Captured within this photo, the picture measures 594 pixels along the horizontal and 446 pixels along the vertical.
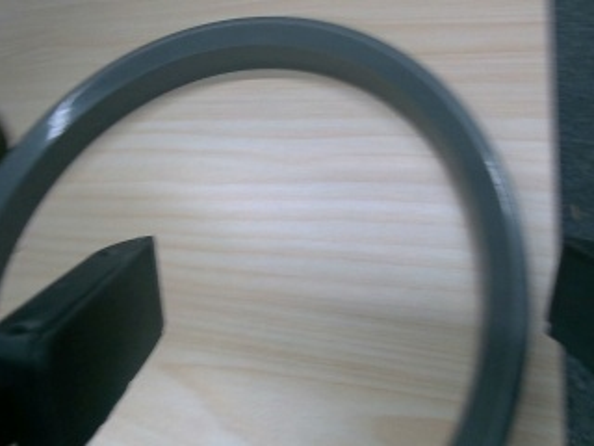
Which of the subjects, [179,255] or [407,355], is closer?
[407,355]

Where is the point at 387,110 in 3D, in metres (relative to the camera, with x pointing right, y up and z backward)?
(0.041, 0.051, -0.183)

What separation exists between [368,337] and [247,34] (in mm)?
155

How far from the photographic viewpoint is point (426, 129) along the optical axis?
16.7 cm

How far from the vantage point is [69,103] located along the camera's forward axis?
220 millimetres

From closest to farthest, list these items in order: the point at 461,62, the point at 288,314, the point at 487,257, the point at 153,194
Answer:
the point at 487,257 < the point at 288,314 < the point at 461,62 < the point at 153,194

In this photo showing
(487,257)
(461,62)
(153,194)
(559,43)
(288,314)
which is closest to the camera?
(487,257)

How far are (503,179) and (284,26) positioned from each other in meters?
0.124

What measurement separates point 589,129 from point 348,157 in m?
0.843

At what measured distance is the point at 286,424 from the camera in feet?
0.476

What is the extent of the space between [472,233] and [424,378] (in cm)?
5.6

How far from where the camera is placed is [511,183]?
0.153m

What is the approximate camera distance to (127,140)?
0.224 metres

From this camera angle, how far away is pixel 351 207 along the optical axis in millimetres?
170

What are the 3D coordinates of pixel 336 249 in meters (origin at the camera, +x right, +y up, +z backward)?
(0.017, -0.011, -0.164)

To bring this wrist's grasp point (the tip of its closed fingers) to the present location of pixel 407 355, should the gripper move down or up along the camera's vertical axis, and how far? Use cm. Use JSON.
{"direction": "down", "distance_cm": 4.1}

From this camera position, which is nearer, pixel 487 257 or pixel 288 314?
pixel 487 257

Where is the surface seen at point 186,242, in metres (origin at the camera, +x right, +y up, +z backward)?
(-0.050, -0.009, -0.187)

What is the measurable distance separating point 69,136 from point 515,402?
0.238m

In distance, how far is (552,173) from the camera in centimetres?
15.0

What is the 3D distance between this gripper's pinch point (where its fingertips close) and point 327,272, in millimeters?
52

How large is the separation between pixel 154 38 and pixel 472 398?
0.256m

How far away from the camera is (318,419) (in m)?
0.143

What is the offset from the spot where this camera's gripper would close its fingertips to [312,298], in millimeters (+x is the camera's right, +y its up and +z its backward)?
(-8, -23, -48)

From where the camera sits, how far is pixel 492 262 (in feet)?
0.435

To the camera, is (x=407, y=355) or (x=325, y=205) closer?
(x=407, y=355)

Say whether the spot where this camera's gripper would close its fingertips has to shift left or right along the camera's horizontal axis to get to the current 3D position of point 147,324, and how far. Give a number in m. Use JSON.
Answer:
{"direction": "left", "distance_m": 0.045}
